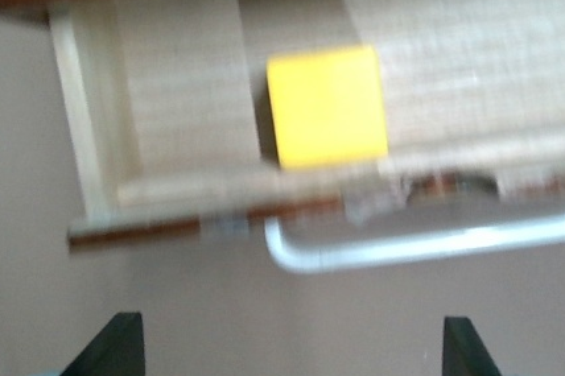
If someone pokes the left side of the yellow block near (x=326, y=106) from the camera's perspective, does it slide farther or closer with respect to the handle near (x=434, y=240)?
closer
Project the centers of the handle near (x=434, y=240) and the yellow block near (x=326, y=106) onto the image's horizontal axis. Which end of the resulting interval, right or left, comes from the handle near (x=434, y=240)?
right
